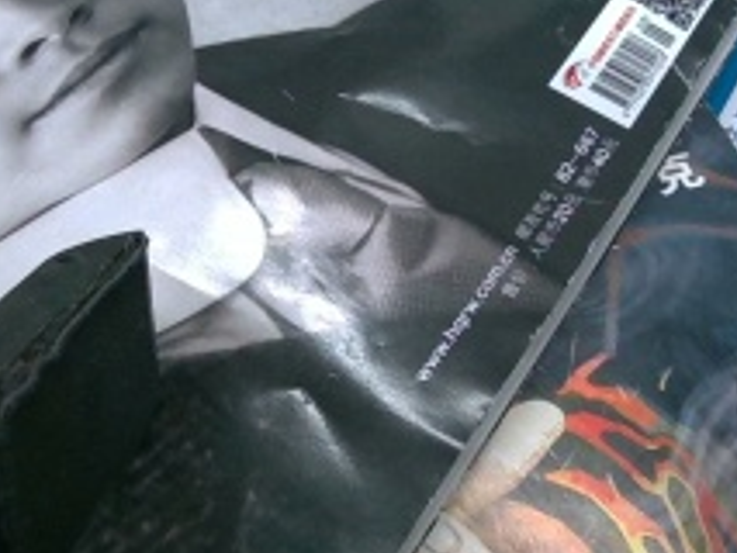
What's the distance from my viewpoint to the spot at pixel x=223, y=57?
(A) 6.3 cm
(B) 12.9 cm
B
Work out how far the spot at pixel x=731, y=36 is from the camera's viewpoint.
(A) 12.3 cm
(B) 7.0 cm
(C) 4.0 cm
A
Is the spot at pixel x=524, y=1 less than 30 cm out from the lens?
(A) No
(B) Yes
B
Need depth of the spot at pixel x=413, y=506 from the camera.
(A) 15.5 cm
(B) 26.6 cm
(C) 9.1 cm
C
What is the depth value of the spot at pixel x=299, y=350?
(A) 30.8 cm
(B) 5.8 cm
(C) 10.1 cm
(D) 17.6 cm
C
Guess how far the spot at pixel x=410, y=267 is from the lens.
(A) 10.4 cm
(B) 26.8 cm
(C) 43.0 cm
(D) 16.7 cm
A
